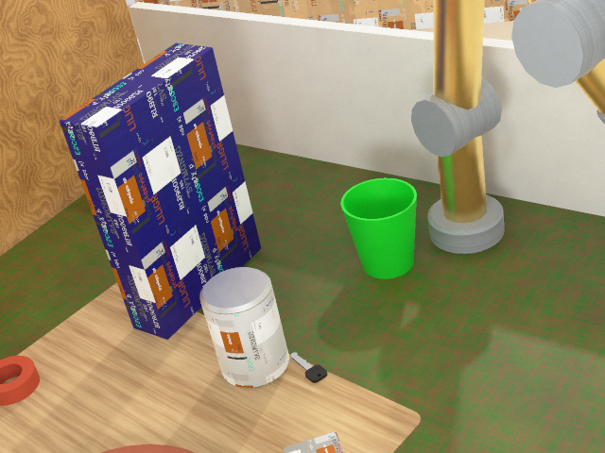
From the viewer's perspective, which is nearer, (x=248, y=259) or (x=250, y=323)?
(x=250, y=323)

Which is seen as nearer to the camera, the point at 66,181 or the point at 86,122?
the point at 86,122

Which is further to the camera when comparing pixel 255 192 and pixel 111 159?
pixel 255 192

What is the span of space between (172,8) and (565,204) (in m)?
0.627

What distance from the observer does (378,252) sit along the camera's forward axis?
1.081 meters

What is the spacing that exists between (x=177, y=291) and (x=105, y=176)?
0.177 meters

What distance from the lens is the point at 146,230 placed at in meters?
1.018

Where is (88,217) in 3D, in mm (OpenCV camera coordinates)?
(-302, -13, 1342)

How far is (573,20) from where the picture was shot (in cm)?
69.5

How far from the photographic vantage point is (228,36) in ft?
4.359

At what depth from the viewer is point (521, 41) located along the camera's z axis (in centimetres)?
74.3

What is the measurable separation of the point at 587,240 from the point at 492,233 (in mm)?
111

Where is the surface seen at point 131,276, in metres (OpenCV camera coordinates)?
(-0.188, 0.056, 1.050)

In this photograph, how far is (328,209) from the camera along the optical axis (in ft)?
4.106

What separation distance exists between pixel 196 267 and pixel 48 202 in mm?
396

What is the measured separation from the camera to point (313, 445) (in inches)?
35.88

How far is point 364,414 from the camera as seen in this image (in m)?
0.934
